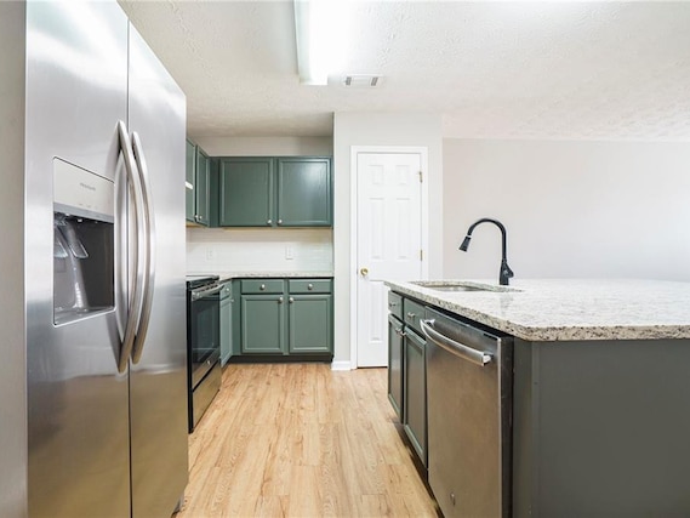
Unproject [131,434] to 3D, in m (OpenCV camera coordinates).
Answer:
(-0.61, 0.50, 1.05)

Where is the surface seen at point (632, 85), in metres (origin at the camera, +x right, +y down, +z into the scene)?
(2.33, -1.41, 3.19)

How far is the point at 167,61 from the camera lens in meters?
2.55

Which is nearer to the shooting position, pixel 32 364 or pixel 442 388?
pixel 32 364

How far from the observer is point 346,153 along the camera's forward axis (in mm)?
3555

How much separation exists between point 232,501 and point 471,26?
2.75m

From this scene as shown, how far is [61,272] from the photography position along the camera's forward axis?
2.70ft

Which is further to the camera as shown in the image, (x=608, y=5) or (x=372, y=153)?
(x=372, y=153)

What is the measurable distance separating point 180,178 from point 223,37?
1.37 m

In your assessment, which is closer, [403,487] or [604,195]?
[403,487]

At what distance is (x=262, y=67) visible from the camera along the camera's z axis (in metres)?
2.66

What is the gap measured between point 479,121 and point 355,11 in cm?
234

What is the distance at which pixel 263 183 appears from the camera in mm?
3805

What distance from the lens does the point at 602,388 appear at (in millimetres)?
895

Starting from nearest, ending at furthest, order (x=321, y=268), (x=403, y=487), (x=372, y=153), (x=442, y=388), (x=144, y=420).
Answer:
(x=144, y=420) → (x=442, y=388) → (x=403, y=487) → (x=372, y=153) → (x=321, y=268)

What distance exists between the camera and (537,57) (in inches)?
104

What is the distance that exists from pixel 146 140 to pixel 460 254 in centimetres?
407

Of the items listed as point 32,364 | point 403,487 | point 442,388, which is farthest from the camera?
point 403,487

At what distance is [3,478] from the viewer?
0.63 meters

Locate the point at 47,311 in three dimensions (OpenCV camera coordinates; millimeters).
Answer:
(-578, 101, 709)

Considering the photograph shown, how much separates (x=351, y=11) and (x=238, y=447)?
8.05 ft

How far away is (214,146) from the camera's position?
4.20 meters

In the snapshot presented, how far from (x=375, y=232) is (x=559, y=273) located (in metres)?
2.72
